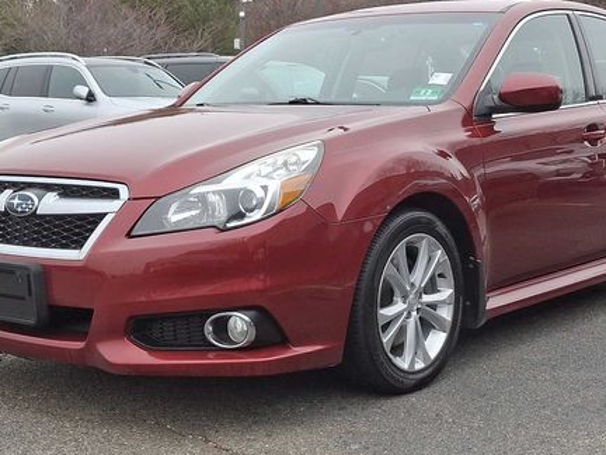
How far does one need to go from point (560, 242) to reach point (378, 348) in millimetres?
1445

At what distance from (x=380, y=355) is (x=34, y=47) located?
28.4 m

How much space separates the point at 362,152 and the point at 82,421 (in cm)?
143

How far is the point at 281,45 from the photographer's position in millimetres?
5517

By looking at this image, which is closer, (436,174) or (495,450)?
(495,450)

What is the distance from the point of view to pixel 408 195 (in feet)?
13.3

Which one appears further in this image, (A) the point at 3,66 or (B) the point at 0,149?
(A) the point at 3,66

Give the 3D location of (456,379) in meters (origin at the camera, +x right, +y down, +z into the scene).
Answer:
(0.64, 0.63, 4.37)

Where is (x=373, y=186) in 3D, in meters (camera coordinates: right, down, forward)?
(0.26, -0.15, 3.92)

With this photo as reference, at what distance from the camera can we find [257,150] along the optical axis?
3830 millimetres

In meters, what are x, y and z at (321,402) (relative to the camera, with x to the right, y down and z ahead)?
(0.07, 0.67, 4.05)

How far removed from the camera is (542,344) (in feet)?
16.1

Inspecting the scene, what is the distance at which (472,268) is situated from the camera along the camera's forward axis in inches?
174

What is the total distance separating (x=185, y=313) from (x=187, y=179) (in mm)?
469

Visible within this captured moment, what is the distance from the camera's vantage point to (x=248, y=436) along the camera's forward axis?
370 centimetres

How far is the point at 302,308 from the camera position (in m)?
3.72

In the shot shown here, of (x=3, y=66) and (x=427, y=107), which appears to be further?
(x=3, y=66)

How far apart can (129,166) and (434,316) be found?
1372 mm

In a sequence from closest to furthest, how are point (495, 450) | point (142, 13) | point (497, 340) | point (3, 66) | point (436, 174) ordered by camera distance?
point (495, 450) → point (436, 174) → point (497, 340) → point (3, 66) → point (142, 13)

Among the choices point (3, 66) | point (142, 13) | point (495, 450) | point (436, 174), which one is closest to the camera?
point (495, 450)

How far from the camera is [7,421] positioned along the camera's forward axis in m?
3.87

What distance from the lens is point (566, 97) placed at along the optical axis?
17.1 feet

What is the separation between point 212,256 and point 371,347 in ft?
2.43
